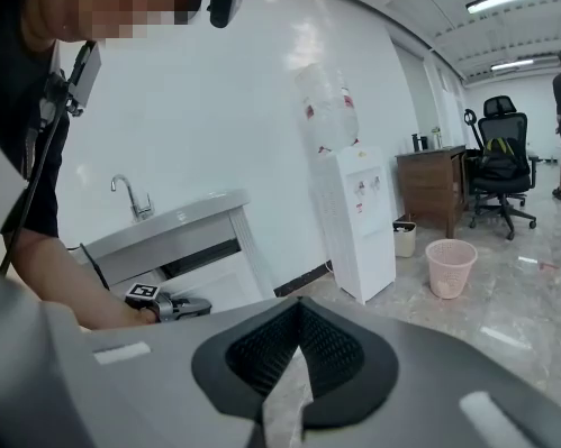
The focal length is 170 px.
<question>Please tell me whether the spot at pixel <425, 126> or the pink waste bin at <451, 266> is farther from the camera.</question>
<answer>the spot at pixel <425, 126></answer>
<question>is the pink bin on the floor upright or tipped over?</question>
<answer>The pink bin is standing upright.</answer>
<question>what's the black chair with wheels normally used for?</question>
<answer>It's for sitting on, usually while working at a desk.</answer>
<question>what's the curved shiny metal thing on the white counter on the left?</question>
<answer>a faucet</answer>
